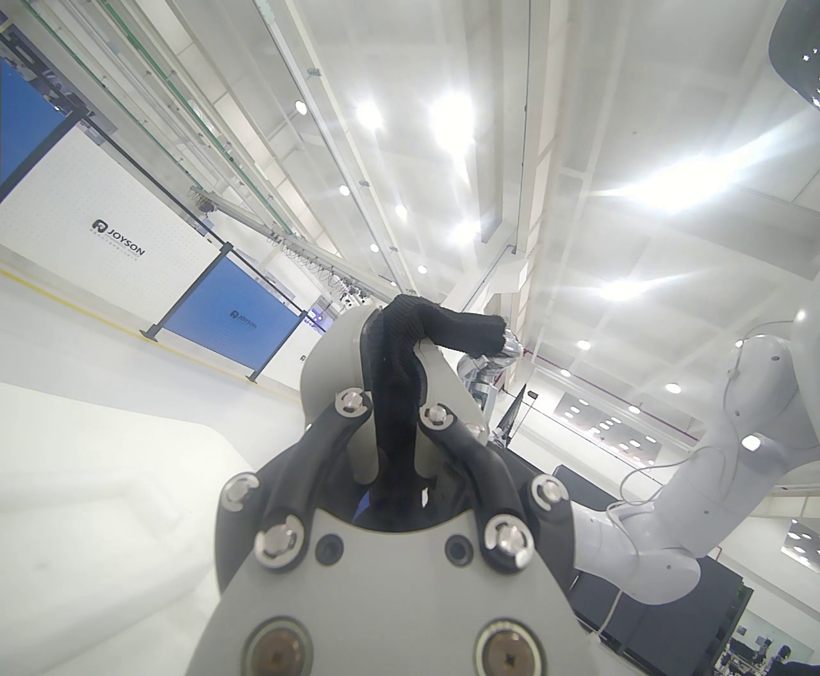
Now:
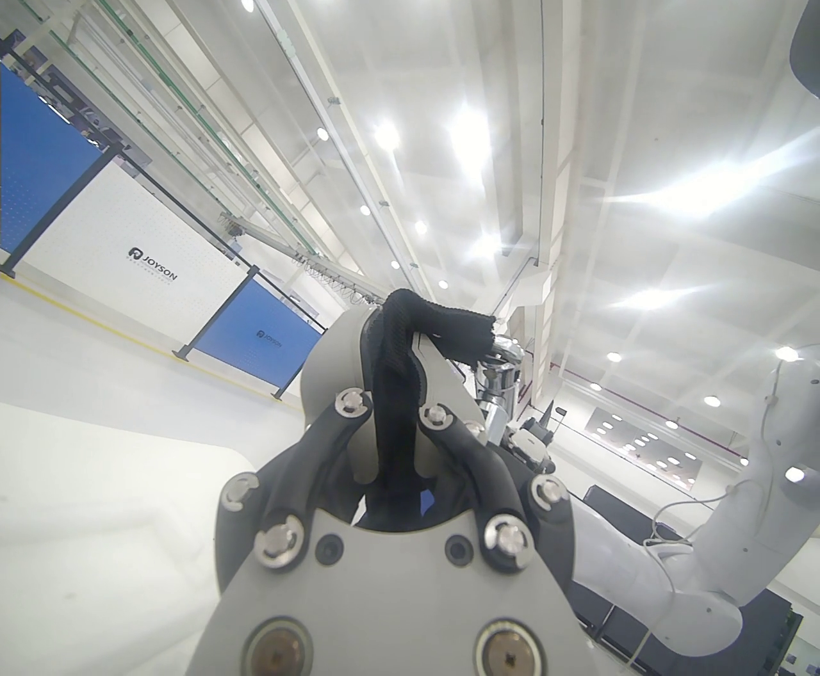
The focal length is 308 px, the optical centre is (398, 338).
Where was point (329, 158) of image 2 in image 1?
[308, 133]
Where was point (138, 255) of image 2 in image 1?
[103, 227]
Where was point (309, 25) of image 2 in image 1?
out of view
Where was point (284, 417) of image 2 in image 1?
[259, 399]
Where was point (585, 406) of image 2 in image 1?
[555, 391]
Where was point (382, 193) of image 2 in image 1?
[363, 173]
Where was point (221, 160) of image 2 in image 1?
[192, 131]
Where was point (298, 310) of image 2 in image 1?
[274, 291]
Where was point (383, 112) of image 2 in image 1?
[365, 89]
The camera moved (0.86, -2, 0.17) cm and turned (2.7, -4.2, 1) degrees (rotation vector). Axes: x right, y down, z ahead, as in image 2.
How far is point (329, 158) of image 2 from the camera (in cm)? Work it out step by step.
Match in image 1: (308, 133)
Lens distortion: small
With the camera's turn undone = (308, 133) rotated by (-2.7, 4.2, -1) degrees = (331, 158)
Parallax in x = 331 - 329 = 2 px, too small to triangulate
Depth by eye ~ 477.6 cm
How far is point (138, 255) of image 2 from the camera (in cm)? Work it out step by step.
Match in image 1: (103, 227)
Lens distortion: too large to triangulate
Depth by eye ~ 240.3 cm
